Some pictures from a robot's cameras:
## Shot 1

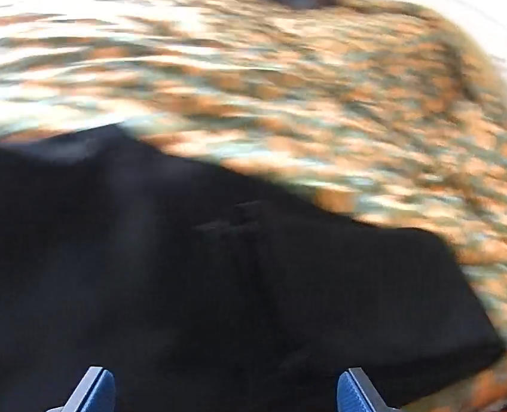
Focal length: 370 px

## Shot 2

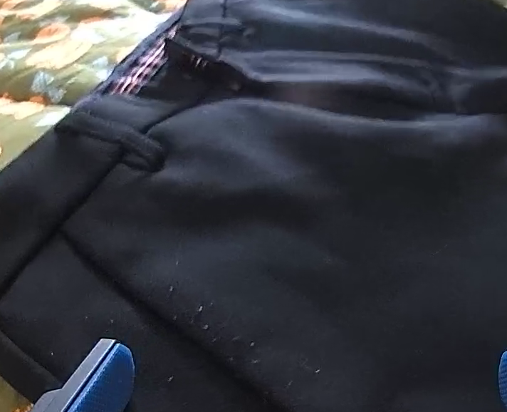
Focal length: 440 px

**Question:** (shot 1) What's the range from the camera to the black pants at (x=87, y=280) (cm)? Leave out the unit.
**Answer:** 18.7

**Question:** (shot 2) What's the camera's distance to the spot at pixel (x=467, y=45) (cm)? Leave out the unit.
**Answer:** 28.9

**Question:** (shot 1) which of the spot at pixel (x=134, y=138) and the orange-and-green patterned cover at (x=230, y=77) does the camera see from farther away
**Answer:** orange-and-green patterned cover at (x=230, y=77)

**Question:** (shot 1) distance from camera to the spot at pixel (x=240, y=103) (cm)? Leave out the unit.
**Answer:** 52.3

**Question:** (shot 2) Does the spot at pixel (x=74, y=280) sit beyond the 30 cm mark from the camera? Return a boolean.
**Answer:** False

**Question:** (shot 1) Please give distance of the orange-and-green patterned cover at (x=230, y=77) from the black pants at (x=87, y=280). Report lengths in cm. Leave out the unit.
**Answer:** 46.1

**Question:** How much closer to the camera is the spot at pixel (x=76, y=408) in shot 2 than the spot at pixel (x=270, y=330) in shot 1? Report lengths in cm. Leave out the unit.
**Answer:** 14.6

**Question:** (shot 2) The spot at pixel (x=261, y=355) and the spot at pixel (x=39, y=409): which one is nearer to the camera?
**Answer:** spot at pixel (x=39, y=409)

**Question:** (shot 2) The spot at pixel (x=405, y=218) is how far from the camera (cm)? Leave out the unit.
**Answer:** 15.9

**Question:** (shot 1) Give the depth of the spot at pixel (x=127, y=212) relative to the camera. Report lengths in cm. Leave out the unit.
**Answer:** 23.6

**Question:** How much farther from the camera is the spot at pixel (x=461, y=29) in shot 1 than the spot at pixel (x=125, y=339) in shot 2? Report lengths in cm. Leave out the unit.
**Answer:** 96.8

